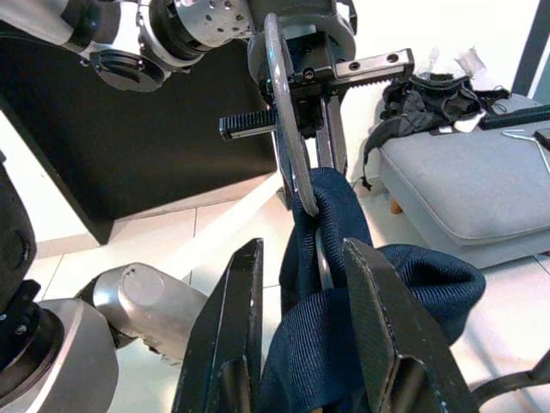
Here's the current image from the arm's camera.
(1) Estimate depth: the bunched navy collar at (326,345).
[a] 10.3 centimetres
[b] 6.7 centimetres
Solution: [a] 10.3 centimetres
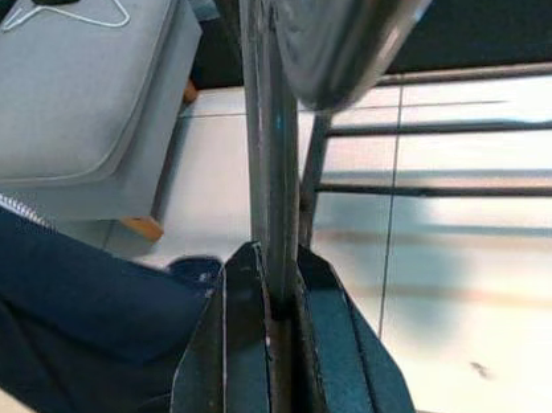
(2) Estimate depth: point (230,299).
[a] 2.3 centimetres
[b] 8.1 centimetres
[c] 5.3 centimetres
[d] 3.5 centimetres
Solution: [b] 8.1 centimetres
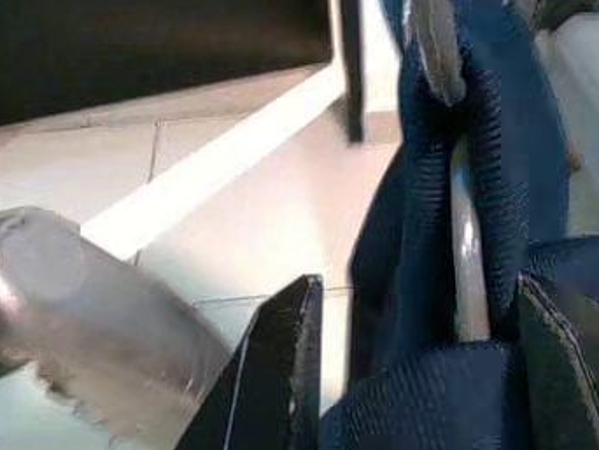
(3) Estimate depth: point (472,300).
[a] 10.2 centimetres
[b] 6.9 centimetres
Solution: [a] 10.2 centimetres
